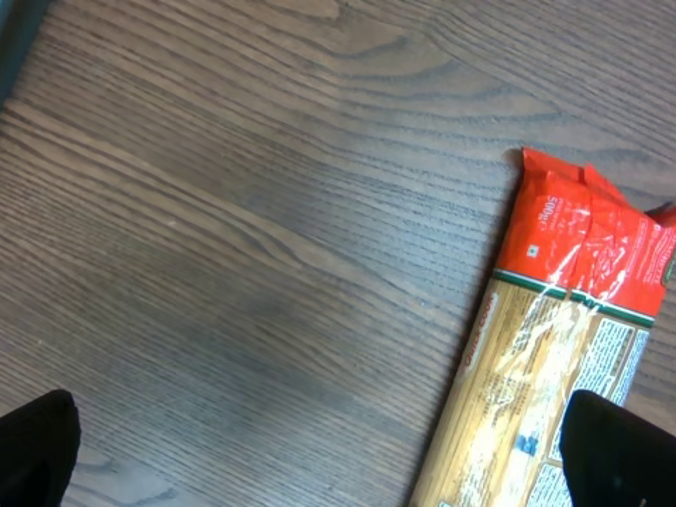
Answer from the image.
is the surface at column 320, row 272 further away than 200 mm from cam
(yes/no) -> yes
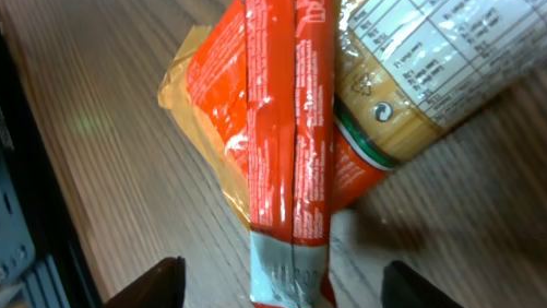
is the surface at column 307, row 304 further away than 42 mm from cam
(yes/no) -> yes
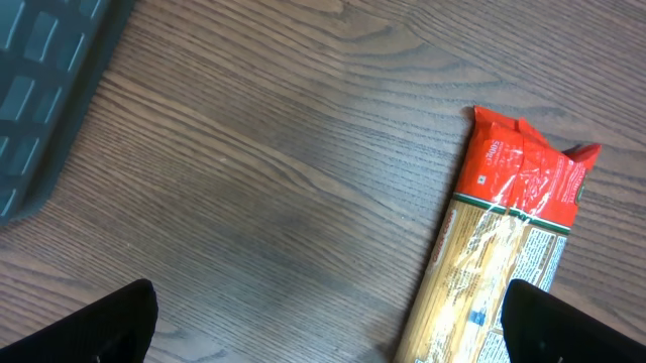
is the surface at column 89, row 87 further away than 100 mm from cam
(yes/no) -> yes
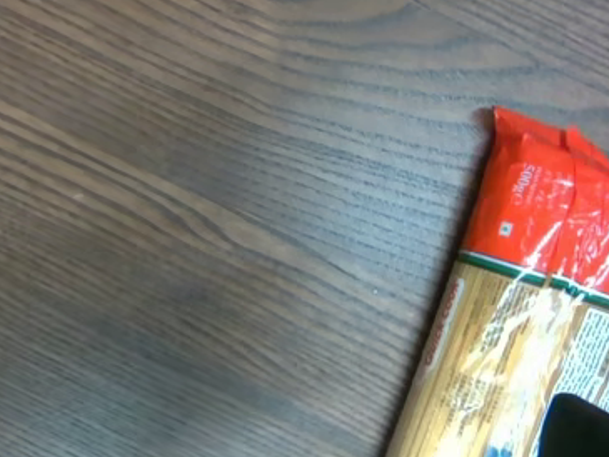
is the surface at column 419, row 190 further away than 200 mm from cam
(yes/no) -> yes
